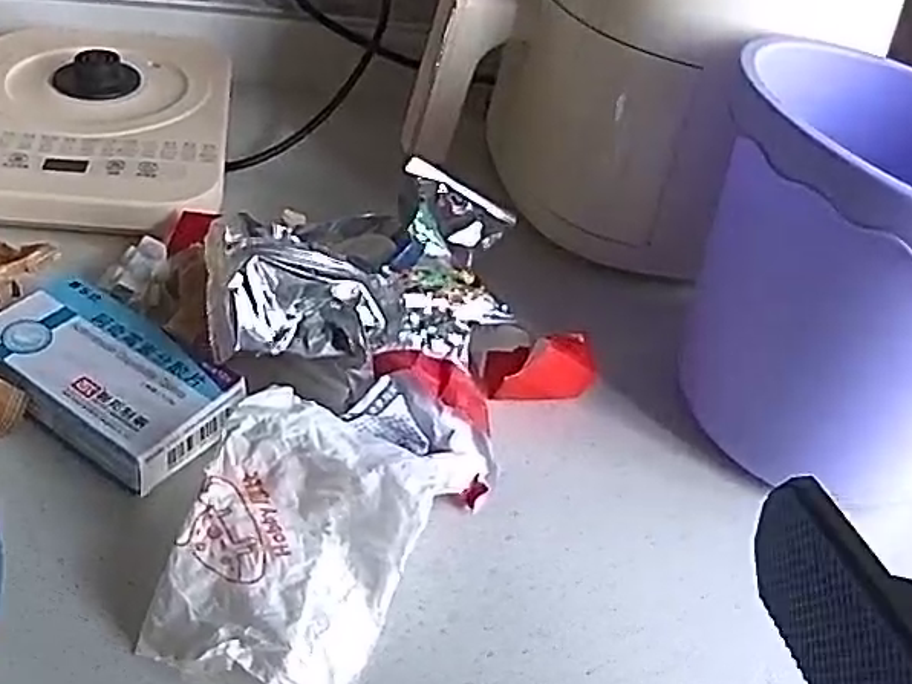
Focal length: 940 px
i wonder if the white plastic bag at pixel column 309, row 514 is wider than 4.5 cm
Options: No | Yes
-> Yes
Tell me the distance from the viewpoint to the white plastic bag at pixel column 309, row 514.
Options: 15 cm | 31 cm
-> 31 cm
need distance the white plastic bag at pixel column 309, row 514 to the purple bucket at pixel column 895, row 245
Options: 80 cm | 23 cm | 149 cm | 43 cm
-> 23 cm
